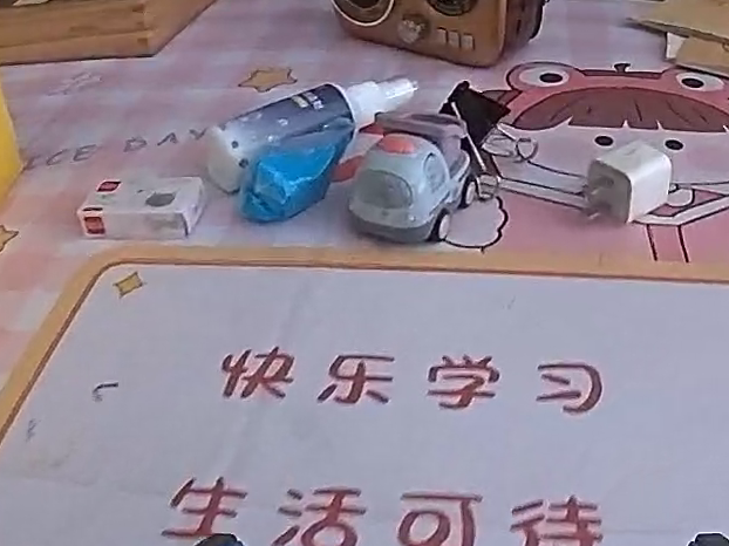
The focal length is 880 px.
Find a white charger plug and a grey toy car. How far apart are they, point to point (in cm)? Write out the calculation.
White charger plug: at (629, 184), depth ≈ 36.5 cm
Grey toy car: at (409, 190), depth ≈ 35.1 cm
Difference across the image ≈ 9.3 cm
Depth difference = 36.5 − 35.1 = 1.4 cm
Total distance = √(difference across the image² + depth difference²) = √(9.3² + 1.4²) = 9.4 cm
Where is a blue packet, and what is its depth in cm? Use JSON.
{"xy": [290, 178], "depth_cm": 36.8}
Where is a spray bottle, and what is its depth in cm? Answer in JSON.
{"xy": [295, 122], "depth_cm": 40.3}
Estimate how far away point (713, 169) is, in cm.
42.1
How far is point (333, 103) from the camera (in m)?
0.414
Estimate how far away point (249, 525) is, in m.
0.261
